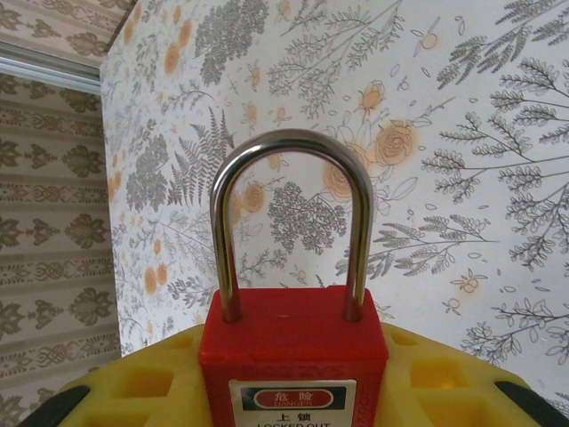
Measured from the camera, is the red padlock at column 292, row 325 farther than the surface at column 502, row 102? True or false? False
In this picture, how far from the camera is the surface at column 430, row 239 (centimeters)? 21 centimeters
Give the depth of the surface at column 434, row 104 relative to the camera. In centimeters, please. 21 centimeters
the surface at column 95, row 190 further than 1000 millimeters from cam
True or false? False
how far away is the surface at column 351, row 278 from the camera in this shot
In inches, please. 3 inches
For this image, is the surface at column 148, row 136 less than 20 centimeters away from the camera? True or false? False
